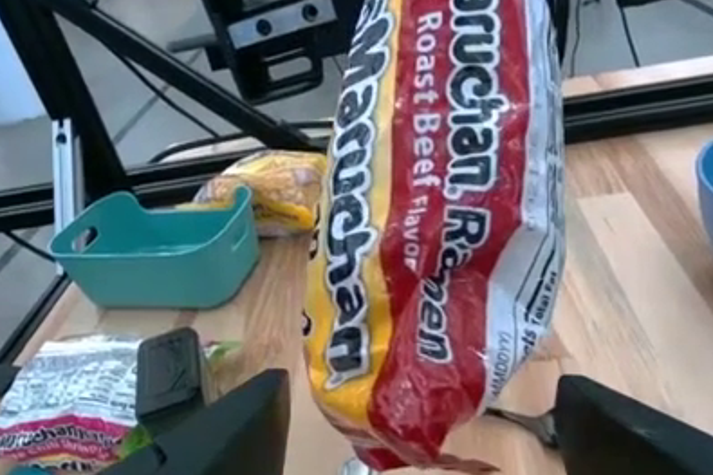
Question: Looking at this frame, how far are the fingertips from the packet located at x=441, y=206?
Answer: 36mm

